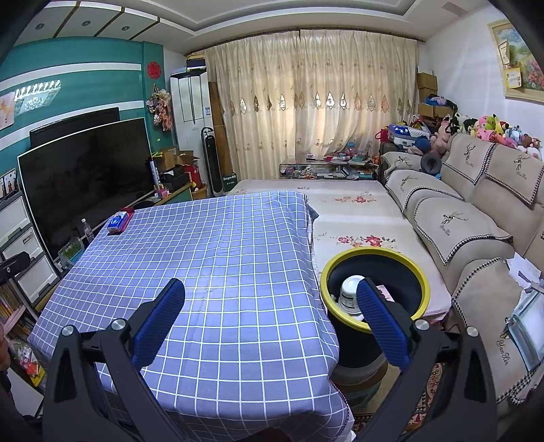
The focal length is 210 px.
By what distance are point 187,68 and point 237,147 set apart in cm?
138.9

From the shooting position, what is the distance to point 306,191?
7.038 feet

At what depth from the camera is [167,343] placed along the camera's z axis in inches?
9.05

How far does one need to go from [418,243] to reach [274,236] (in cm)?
121.2

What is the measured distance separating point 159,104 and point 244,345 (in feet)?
8.923

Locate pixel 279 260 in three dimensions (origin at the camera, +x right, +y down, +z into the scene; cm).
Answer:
(1.6, 7.0, 38.0)

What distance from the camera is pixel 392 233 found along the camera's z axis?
1.311 metres

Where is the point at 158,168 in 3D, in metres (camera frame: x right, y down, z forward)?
(-1.222, -0.588, 2.006)

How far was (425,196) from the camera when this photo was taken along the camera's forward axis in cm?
119.0

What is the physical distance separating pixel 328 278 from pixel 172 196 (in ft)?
6.384

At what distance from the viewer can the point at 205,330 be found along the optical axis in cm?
25.3

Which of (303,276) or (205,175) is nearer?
(303,276)

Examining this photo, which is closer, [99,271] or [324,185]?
[99,271]

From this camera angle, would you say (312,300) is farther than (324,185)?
No

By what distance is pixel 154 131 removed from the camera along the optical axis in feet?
6.960

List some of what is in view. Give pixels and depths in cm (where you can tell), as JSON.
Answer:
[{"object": "beige sofa", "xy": [469, 217]}, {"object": "white container", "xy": [349, 295], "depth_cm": 40.8}]

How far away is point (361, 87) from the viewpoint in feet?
7.062

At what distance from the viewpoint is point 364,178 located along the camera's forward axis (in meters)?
2.370
